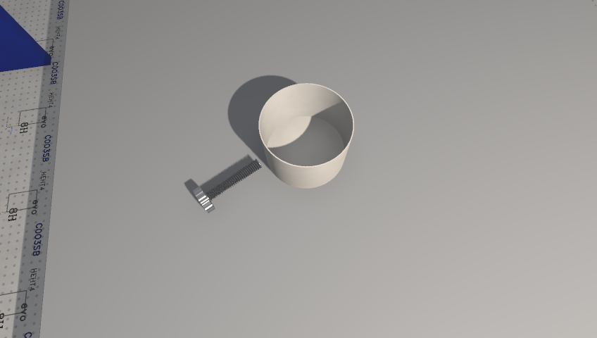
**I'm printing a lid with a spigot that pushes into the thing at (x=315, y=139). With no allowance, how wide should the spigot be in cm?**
12.1 cm.

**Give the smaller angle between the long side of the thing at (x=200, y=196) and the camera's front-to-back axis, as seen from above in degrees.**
54 deg.

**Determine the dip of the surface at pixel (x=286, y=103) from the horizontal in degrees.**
89 deg.

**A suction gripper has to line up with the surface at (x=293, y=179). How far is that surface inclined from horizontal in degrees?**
89 deg.

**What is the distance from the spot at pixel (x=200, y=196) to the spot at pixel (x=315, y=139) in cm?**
19.1 cm.

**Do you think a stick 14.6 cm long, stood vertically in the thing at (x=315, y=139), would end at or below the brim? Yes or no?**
No.

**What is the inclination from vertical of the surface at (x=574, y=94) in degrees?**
90 deg.

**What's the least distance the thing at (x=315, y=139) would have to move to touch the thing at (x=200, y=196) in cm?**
1.1 cm.

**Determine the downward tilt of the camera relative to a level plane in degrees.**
68 deg.

